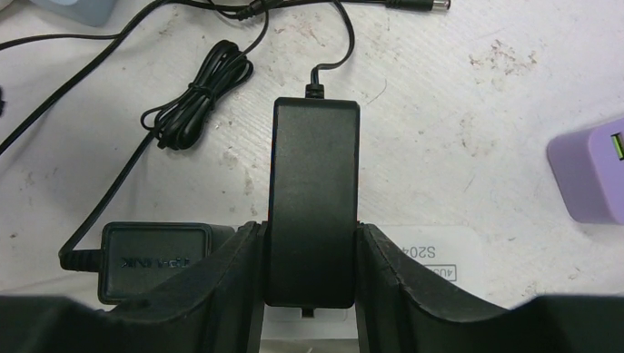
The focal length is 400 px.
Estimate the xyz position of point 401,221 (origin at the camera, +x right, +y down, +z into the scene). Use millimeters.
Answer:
(46, 24, 204)

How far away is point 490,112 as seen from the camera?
0.214 meters

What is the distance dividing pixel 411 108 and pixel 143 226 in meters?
0.149

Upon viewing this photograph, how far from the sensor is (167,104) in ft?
0.689

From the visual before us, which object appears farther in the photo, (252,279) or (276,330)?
(276,330)

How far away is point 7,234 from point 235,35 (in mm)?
157

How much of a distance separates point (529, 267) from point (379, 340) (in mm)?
150

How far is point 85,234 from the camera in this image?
0.201 meters

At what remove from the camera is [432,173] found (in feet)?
0.683

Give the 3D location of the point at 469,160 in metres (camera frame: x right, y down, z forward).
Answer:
(0.084, -0.009, 0.210)

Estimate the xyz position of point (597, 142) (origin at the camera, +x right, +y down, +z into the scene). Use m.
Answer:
(0.131, -0.015, 0.178)

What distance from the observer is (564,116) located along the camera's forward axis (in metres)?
0.214

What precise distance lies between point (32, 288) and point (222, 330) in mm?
175

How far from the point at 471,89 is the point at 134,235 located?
183 millimetres

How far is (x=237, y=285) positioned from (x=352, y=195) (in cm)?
5.4

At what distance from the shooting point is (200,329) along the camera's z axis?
2.44 inches

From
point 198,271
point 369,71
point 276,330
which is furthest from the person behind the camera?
point 369,71

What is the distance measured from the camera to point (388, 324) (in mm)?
77

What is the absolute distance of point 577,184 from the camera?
192mm

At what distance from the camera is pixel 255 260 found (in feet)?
0.376

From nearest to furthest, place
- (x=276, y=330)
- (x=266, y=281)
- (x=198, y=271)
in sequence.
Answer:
(x=198, y=271) → (x=266, y=281) → (x=276, y=330)

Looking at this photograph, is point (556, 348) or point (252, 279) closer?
point (556, 348)

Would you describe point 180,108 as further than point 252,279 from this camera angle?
Yes
